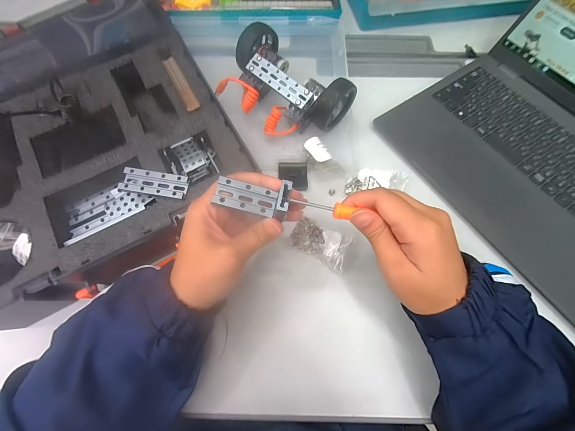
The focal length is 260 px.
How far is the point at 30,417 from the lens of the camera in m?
0.186

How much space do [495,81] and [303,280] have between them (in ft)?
1.337

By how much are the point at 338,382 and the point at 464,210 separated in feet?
0.806

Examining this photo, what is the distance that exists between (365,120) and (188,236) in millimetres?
292

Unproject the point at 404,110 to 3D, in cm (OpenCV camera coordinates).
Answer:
(16.6, -14.9, 37.0)

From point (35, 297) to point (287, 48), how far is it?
46.0cm

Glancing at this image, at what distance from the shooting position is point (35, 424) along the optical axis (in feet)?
0.598

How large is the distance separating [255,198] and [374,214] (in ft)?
0.301

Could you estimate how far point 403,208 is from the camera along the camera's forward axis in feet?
0.604

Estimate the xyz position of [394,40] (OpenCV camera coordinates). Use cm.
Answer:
(18.4, -29.9, 44.5)

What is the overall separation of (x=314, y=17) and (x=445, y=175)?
1.058ft

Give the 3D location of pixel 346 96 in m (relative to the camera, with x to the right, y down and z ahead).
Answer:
(0.077, -0.156, 0.342)

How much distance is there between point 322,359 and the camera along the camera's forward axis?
10.39 inches

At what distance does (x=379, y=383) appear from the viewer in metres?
0.258

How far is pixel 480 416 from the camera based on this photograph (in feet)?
0.623

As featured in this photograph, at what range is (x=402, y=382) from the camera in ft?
0.840

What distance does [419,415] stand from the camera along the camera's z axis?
24.4 cm

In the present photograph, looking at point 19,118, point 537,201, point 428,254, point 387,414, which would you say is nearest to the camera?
point 428,254

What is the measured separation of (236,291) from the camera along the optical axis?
11.19 inches

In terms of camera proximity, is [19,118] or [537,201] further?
[537,201]

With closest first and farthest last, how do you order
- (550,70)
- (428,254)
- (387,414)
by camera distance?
(428,254) < (387,414) < (550,70)

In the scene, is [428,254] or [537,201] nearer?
[428,254]

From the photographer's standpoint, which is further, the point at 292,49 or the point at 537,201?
the point at 292,49
